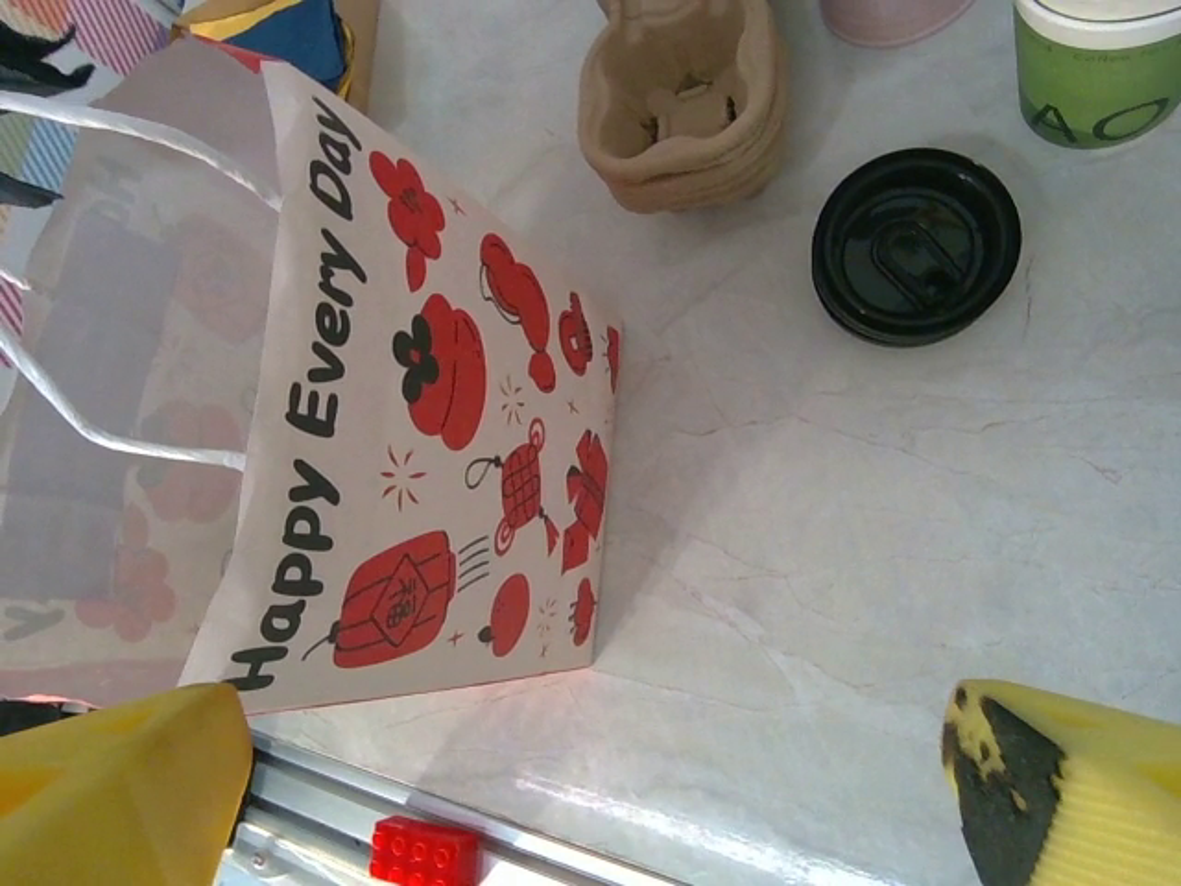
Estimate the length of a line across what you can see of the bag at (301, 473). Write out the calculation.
Actual size ~ 19.5 cm
Opposite edges: (287, 708), (325, 91)
Apparent size = sqrt((325 - 287)**2 + (708 - 91)**2) = 618 px
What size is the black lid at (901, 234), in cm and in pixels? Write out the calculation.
Actual size ~ 9.0 cm
Opposite edges: (846, 179), (980, 313)
Apparent size = sqrt((980 - 846)**2 + (313 - 179)**2) = 190 px
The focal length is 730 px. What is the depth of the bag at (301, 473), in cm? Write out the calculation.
Distance = focal length * actual size / apparent size = 730 * 19.5 / 618 = 23.0 cm
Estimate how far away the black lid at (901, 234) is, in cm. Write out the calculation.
Distance = focal length * actual size / apparent size = 730 * 9.0 / 190 = 34.6 cm
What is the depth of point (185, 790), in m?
0.080
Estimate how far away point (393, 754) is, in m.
0.465
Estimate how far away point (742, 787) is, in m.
0.365
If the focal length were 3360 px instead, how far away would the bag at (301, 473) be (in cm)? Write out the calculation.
Distance = focal length * actual size / apparent size = 3360 * 19.5 / 618 = 106.0 cm
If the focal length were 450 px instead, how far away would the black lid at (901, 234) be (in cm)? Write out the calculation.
Distance = focal length * actual size / apparent size = 450 * 9.0 / 190 = 21.3 cm
